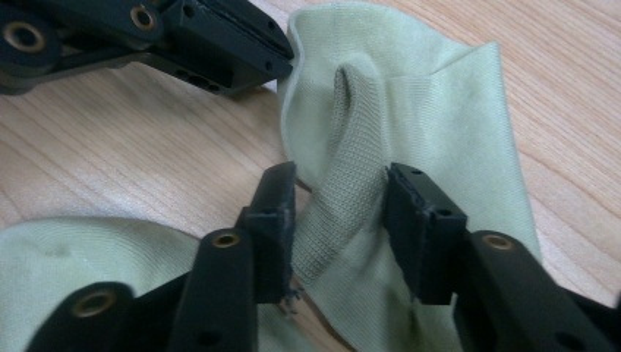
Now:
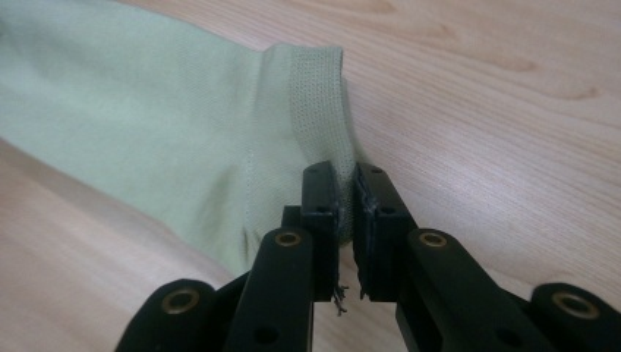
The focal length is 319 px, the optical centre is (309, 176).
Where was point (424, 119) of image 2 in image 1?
out of view
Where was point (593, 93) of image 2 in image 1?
out of view
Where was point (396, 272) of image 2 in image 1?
on the gripper
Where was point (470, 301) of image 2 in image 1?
on the gripper
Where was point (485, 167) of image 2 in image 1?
out of view
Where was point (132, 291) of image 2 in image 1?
out of view
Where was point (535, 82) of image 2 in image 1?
out of view
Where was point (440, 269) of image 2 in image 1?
on the gripper
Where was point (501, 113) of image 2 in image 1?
out of view
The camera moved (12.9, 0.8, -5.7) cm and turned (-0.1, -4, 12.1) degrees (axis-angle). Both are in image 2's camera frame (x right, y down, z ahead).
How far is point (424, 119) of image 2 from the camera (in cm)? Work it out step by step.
Same point in image 1: out of view, so can't triangulate
Depth ≈ 16.8 cm
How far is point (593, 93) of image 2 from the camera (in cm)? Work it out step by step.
Same point in image 1: out of view, so can't triangulate
Depth ≈ 16.7 cm
